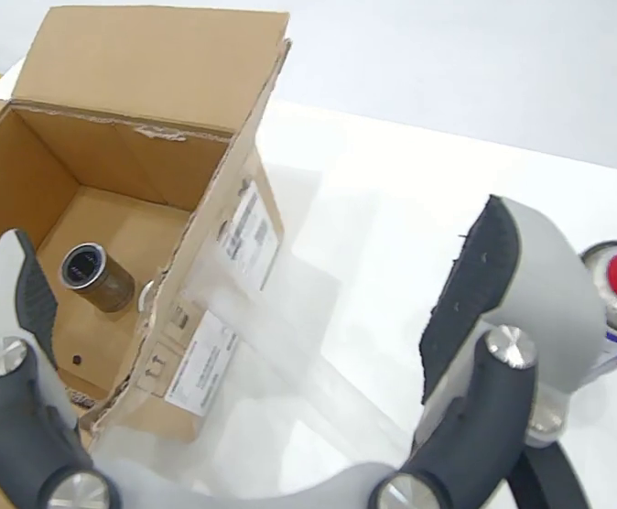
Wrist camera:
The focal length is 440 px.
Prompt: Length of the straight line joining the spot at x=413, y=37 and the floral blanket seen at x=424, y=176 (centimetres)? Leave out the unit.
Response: not in the image

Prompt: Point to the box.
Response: x=148, y=63

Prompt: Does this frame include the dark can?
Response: yes

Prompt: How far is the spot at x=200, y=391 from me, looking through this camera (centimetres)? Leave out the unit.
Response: 37.8

